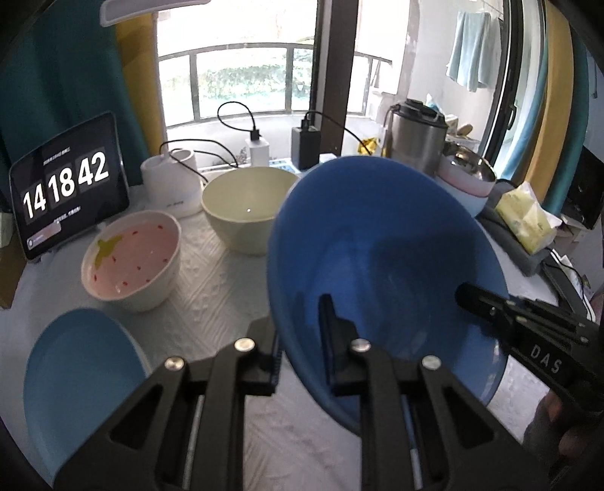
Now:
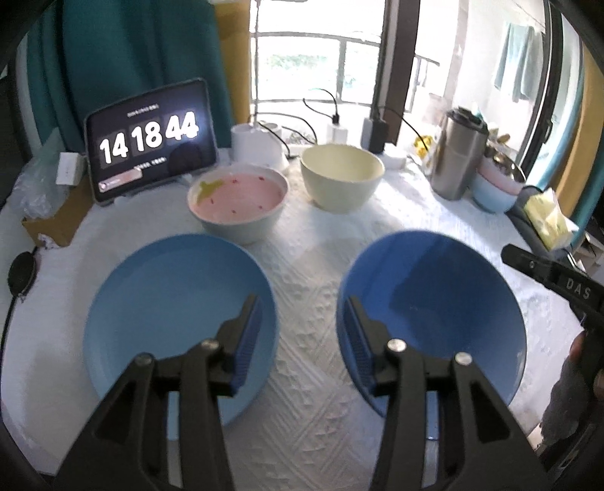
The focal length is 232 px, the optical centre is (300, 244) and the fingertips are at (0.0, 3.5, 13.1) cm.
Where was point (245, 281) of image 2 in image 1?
[130, 362]
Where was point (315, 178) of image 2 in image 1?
[215, 221]
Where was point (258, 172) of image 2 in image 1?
[157, 219]
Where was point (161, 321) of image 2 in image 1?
[79, 402]
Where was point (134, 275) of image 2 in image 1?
[50, 353]
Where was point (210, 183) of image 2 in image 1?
[108, 239]
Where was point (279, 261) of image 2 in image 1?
[181, 330]
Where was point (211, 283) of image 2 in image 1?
[110, 362]
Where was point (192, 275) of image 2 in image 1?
[94, 353]
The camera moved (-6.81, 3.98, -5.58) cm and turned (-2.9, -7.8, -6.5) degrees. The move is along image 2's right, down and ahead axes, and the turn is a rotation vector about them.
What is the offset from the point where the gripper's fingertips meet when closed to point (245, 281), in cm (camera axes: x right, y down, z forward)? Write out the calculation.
Same point in image 1: (130, 362)
Lens distortion: too large to triangulate
Estimated depth ≈ 20.3 cm
Right of the camera ≈ -4.9 cm
Down from the camera ≈ 3.4 cm
From the fingertips = (right, down, depth) - fingertips = (-4.9, 3.4, 20.3) - (0.0, 3.5, 13.1) = (-4.9, -0.1, 7.2) cm
Between the fingers? no
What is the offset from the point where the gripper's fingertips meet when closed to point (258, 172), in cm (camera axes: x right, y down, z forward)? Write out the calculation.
Same point in image 1: (157, 219)
Lens distortion: too large to triangulate
Estimated depth ≈ 29.3 cm
Right of the camera ≈ -5.5 cm
Down from the camera ≈ -9.5 cm
From the fingertips = (right, down, depth) - fingertips = (-5.5, -9.5, 29.3) - (0.0, 3.5, 13.1) = (-5.5, -13.0, 16.2) cm
Between the fingers? no
